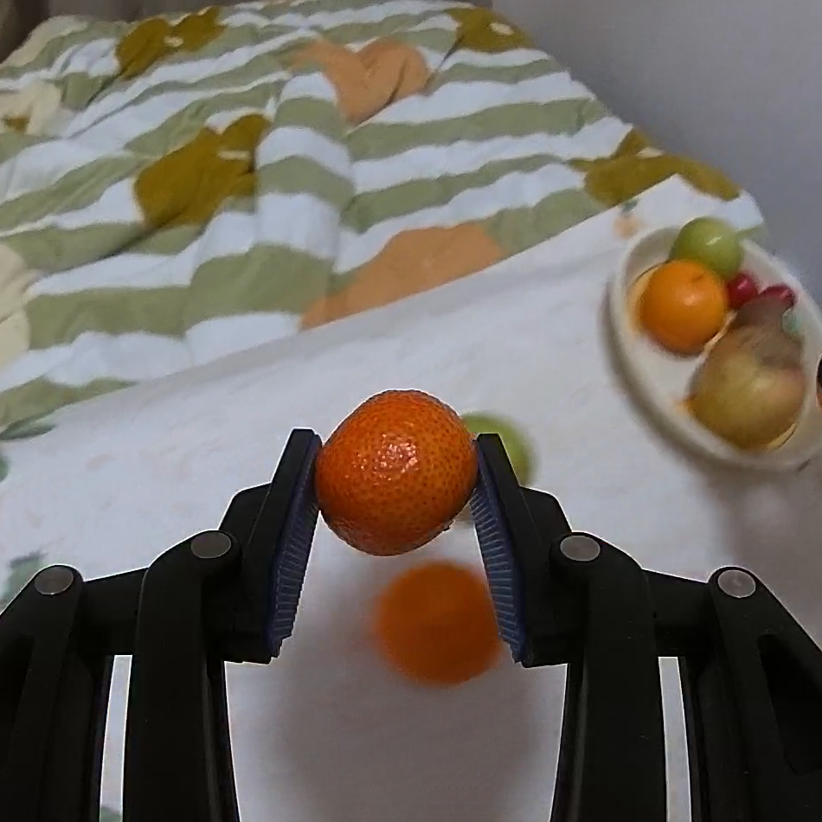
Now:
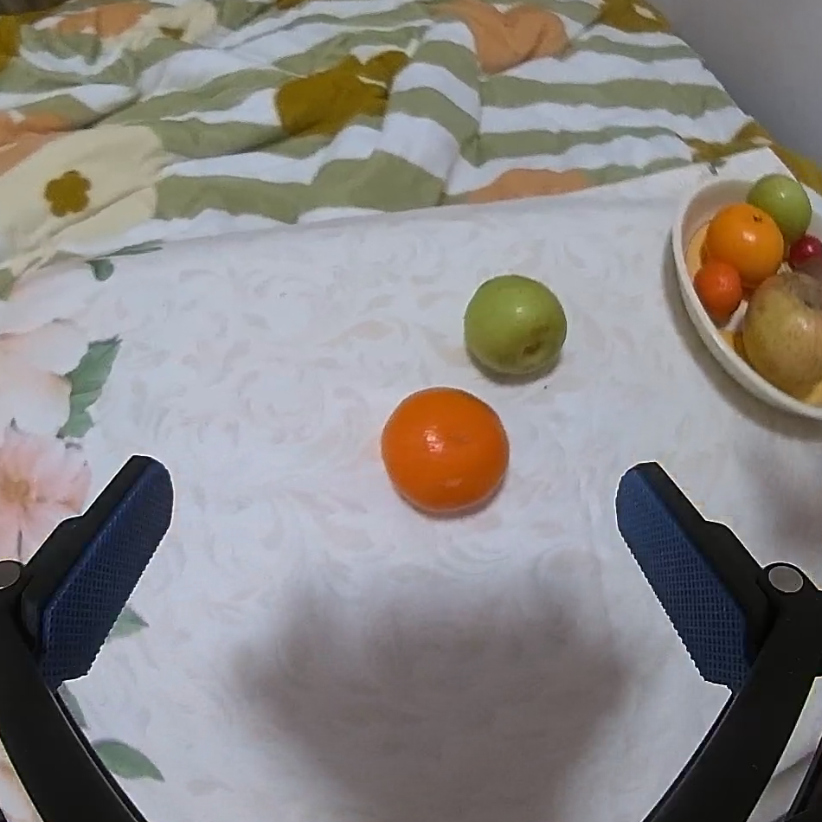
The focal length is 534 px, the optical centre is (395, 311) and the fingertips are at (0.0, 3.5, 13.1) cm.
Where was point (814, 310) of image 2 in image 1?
[775, 368]
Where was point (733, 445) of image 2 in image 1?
[709, 517]
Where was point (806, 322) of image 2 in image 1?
[771, 384]
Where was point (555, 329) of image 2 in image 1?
[520, 456]
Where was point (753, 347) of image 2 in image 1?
[716, 415]
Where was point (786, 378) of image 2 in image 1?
[751, 439]
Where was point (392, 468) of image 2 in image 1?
[388, 655]
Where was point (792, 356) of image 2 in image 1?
[759, 420]
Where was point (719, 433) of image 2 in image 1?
[695, 512]
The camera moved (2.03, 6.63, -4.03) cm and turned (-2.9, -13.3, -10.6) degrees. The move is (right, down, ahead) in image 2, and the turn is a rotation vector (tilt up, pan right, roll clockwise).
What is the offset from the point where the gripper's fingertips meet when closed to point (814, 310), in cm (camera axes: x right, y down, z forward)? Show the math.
Match in image 1: (775, 368)
Lens distortion: too large to triangulate
Depth by eye ≈ 23.0 cm
Right of the camera ≈ 23.4 cm
Down from the camera ≈ -0.1 cm
Offset = (right, down, depth) - fingertips = (23.4, -0.1, 23.0) - (0.0, 3.5, 13.1) = (23.4, -3.6, 9.9) cm
Is that point where the fingertips would close? no
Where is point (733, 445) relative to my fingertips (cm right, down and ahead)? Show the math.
Match in image 1: (709, 517)
Lens distortion: too large to triangulate
Depth by eye ≈ 26.0 cm
Right of the camera ≈ 19.8 cm
Down from the camera ≈ 7.8 cm
Offset = (right, down, depth) - fingertips = (19.8, 7.8, 26.0) - (0.0, 3.5, 13.1) = (19.8, 4.3, 12.9) cm
Is that point where the fingertips would close? no
